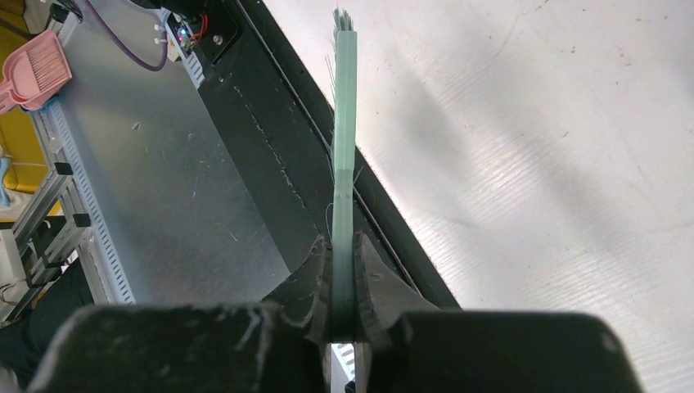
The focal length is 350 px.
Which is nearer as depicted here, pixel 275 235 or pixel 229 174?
pixel 275 235

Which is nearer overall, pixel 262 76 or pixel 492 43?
pixel 492 43

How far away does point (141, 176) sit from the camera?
60.5cm

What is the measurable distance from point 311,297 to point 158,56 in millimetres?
636

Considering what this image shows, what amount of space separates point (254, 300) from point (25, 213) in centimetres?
66.5

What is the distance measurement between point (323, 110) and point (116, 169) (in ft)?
1.46

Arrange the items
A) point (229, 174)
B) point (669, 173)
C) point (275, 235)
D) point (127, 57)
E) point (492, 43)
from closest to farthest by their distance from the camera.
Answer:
point (669, 173), point (492, 43), point (275, 235), point (229, 174), point (127, 57)

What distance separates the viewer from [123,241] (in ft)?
2.08

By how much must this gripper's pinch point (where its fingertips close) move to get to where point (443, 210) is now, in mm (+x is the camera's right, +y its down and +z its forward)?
(99, -7, 212)

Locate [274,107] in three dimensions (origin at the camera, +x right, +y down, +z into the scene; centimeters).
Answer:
(-9.6, -12.1, 46.6)

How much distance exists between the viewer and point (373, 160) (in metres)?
0.40

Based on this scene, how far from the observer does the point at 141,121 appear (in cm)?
60.1

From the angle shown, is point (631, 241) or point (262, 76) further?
point (262, 76)

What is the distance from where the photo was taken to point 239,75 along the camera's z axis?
0.49 metres

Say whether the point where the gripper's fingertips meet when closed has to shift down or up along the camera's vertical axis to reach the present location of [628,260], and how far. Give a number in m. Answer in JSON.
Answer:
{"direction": "down", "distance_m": 0.033}

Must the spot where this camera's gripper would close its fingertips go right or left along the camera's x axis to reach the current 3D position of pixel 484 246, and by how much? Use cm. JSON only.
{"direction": "right", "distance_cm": 13.4}

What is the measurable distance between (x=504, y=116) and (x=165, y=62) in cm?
52.4

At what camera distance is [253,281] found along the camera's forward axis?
48.4 centimetres

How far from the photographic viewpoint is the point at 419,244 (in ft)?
1.23

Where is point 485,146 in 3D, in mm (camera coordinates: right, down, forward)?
(134, -52, 341)

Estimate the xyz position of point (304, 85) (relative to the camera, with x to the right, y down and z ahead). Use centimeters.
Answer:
(-5.4, -14.5, 45.0)

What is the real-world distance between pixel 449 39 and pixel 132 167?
1.830 feet

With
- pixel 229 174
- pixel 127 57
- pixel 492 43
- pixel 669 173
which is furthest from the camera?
pixel 127 57

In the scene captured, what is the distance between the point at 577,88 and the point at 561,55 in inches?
1.29

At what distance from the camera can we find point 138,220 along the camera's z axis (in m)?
0.61

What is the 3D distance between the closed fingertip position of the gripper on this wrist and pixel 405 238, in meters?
0.24

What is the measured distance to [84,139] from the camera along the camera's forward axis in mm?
691
